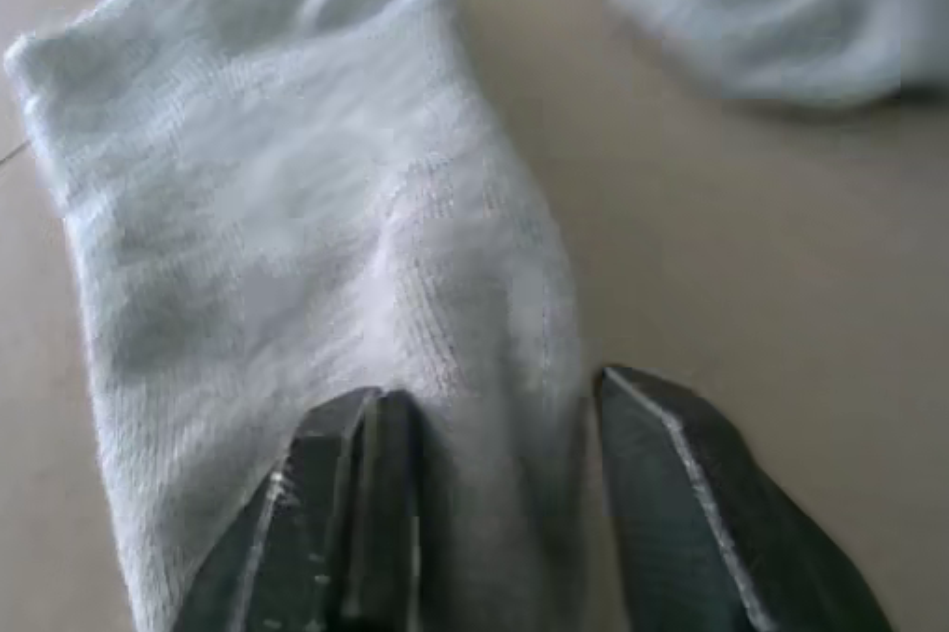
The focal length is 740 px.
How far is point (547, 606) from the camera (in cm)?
8.8
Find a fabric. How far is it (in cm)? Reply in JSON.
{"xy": [304, 217], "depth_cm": 13.3}
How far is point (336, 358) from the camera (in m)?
0.111
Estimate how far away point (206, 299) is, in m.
0.124
